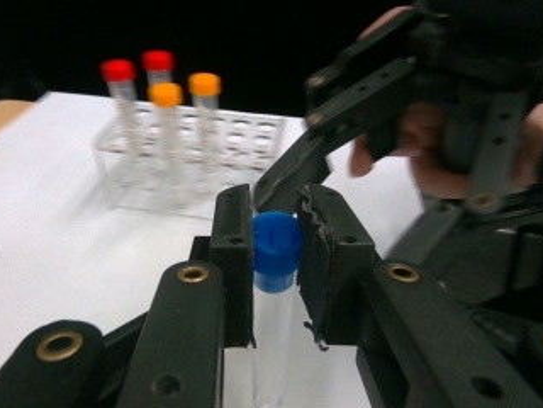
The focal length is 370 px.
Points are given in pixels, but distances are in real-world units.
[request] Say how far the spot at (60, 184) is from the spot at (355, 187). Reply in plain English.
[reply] It's about 306 millimetres.
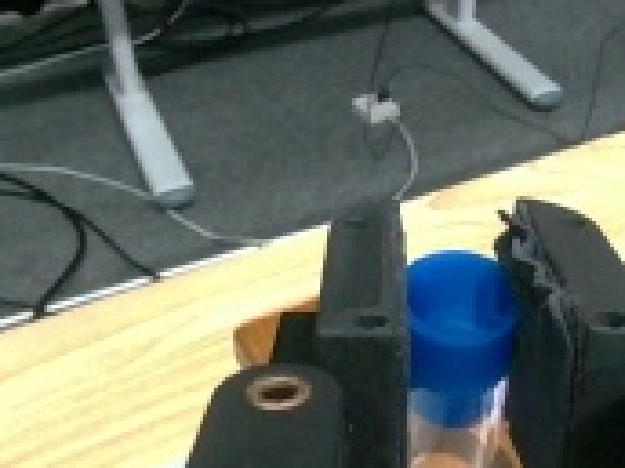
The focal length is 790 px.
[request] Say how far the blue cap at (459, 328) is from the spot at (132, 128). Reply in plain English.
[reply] It's about 1433 millimetres.
